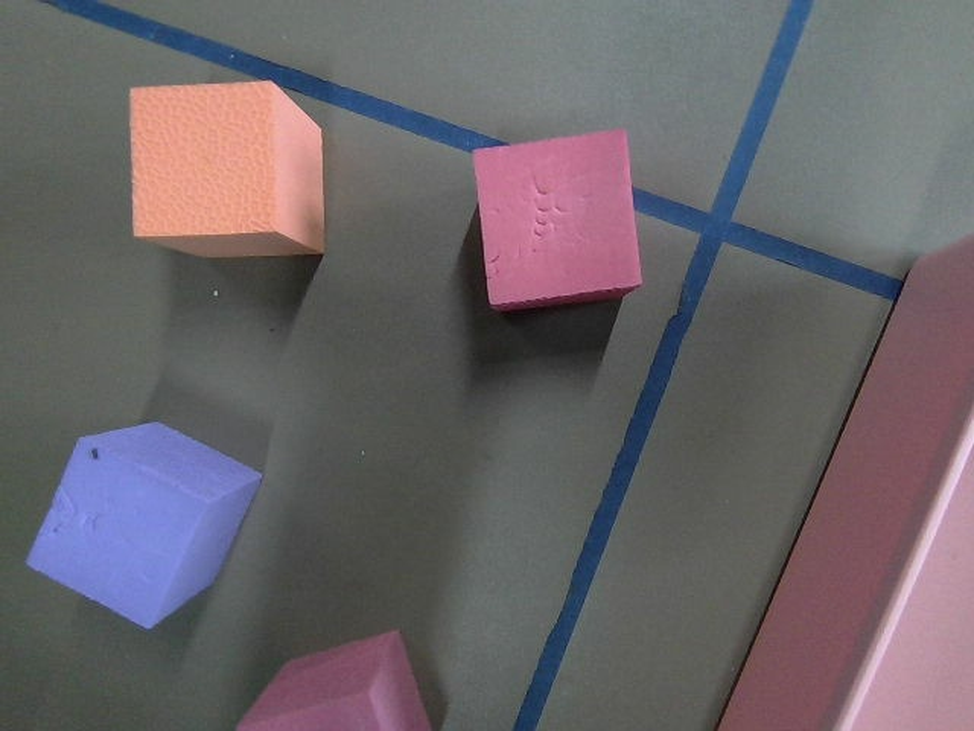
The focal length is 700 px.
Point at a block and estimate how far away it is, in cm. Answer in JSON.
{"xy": [140, 526], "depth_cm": 28.8}
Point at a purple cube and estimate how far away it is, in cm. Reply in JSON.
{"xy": [350, 686], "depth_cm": 29.3}
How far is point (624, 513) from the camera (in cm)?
33.1
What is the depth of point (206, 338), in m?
0.344
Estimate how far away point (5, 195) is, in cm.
35.0
